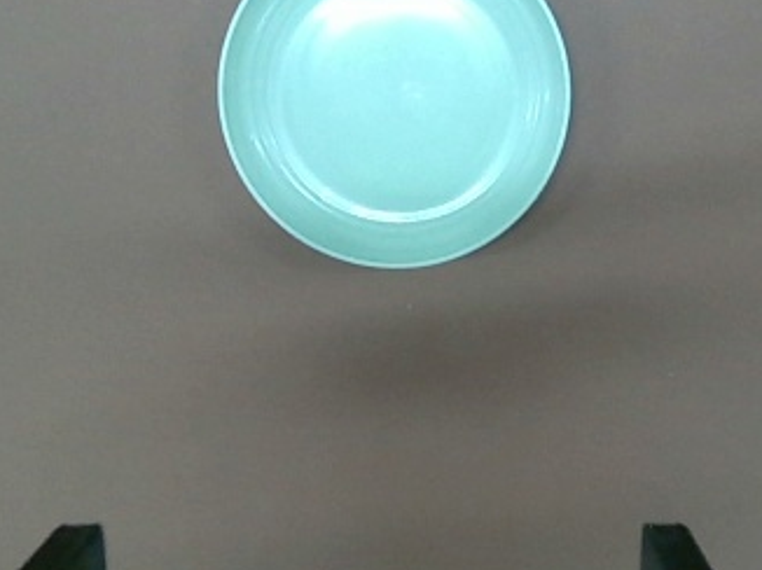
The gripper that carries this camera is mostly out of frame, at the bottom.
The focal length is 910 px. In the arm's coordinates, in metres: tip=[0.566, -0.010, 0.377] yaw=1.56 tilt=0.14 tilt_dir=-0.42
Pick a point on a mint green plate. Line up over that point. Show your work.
Mint green plate: at (391, 75)
Where the gripper would land: (451, 168)
Offset right in the image ≈ -0.034 m
Offset up in the image ≈ 0.055 m
Image right, in the arm's axes = (cos(yaw), sin(yaw)) = (cos(1.56), sin(1.56)) = (0.011, 1.000)
Image up, in the arm's axes = (-sin(yaw), cos(yaw)) = (-1.000, 0.011)
Move = offset right × image right + offset up × image up = -0.034 × (0.011, 1.000) + 0.055 × (-1.000, 0.011) = (-0.055, -0.033) m
Goal = tip + move = (0.566, -0.010) + (-0.055, -0.033) = (0.511, -0.043) m
Distance to move = √((-0.055)² + (-0.033)²) = 0.064 m
Lined up to begin with (within 0.02 m)? 0.064 ≥ 0.02, so no
